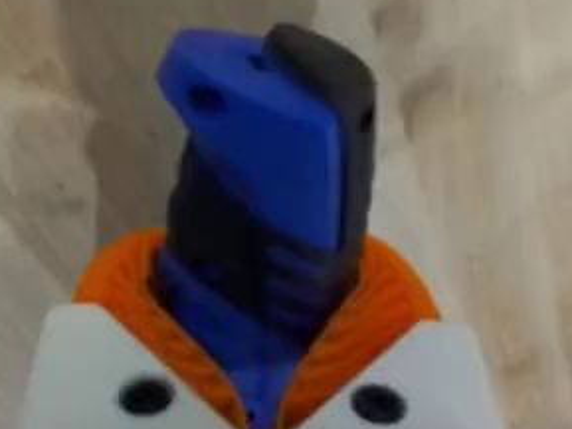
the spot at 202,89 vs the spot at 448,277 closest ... the spot at 202,89
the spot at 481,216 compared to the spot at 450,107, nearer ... the spot at 450,107
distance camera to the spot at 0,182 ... 9.1 in
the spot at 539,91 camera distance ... 10.8 in
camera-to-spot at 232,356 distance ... 6.7 in
